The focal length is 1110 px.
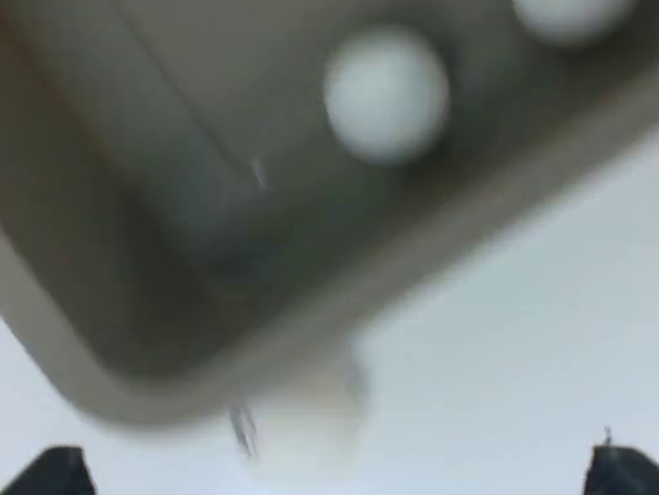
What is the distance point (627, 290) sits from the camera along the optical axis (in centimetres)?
35.8

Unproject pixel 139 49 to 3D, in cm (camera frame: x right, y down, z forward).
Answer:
(-6.7, -7.0, 39.0)

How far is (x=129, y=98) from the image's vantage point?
1.274 ft

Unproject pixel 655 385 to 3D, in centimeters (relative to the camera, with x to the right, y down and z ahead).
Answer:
(10.4, 4.4, 35.5)

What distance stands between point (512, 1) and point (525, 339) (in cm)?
11.3

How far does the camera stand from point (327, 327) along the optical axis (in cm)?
27.9

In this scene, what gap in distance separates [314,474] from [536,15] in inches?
6.49

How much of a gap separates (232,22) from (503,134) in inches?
4.01

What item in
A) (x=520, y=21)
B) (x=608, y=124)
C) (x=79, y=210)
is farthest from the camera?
(x=520, y=21)

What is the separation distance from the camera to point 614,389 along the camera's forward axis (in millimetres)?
356

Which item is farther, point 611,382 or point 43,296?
point 611,382

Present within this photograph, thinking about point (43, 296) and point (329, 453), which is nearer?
point (43, 296)

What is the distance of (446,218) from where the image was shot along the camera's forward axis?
0.908ft

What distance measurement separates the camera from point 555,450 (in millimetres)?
357

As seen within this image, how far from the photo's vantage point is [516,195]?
0.897 ft

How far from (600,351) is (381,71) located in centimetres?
11.4

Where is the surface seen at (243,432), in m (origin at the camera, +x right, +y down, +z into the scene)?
(-0.029, 0.062, 0.369)

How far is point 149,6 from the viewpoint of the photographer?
39.1 centimetres

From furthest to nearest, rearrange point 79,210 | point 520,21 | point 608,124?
1. point 520,21
2. point 79,210
3. point 608,124

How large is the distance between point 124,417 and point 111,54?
156 mm

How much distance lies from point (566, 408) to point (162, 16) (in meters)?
0.192

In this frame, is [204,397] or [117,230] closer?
[204,397]

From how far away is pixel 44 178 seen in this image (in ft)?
1.069
